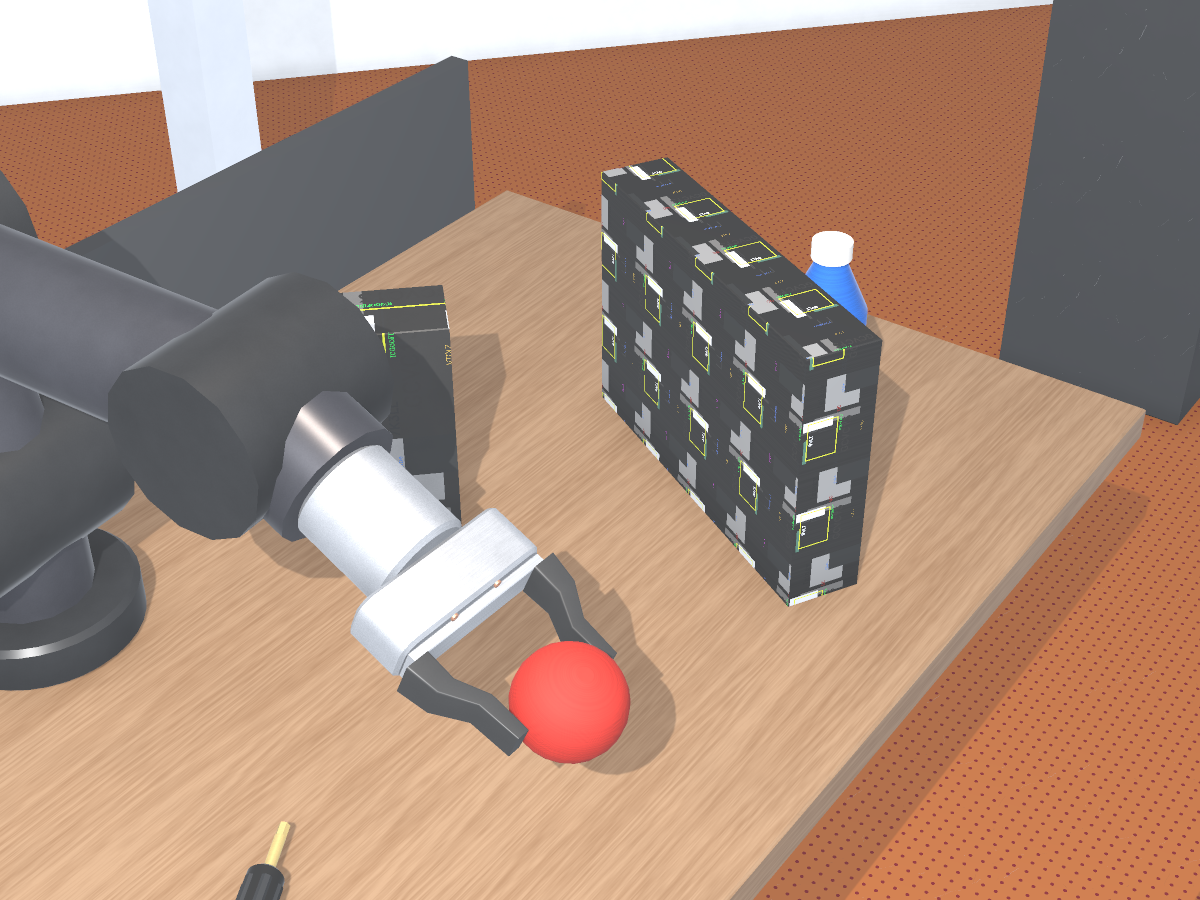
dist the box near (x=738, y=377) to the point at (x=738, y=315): 0.05 m
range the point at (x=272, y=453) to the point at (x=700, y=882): 0.35 m
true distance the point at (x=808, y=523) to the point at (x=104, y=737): 0.48 m
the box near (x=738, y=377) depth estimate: 1.19 m
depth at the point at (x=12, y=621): 1.15 m
